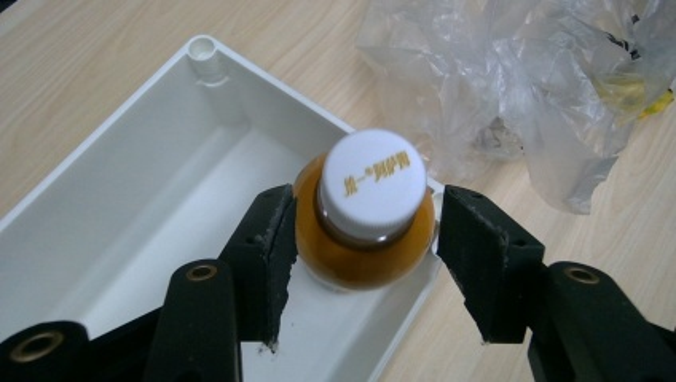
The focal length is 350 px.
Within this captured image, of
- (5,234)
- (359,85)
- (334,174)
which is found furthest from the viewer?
(359,85)

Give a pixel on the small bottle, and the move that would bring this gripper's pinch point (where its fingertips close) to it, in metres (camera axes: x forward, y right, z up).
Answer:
(362, 231), offset (-0.015, -0.003, -0.004)

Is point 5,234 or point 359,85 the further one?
point 359,85

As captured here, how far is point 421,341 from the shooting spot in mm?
240

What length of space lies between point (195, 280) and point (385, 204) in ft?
0.169

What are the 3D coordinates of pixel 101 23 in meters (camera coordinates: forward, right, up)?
(0.311, -0.215, 0.153)

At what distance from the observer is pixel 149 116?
21.4 cm

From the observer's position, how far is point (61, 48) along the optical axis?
0.302 m

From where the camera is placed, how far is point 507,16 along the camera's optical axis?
0.238 m

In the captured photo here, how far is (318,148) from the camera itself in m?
0.240

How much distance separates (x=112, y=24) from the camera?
1.018 ft

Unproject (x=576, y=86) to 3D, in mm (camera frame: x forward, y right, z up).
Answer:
(213, 148, 65)

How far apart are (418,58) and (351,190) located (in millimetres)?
170

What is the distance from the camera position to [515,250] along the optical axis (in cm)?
7.1

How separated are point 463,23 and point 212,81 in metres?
0.174

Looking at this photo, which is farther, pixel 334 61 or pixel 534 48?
pixel 334 61

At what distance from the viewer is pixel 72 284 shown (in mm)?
236

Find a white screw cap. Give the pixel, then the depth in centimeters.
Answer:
(370,182), 9.6 centimeters

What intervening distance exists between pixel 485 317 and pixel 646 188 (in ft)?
0.968
